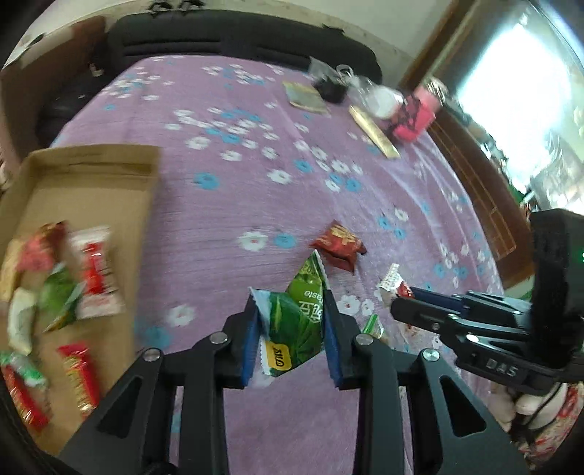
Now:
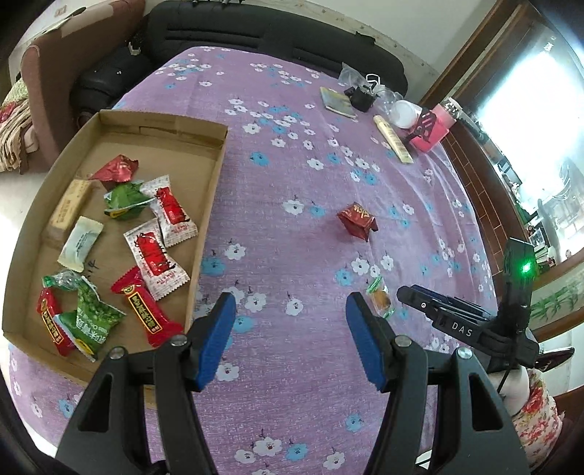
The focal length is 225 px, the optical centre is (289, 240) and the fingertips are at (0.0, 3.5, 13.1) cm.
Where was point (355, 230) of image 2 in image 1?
[336, 261]
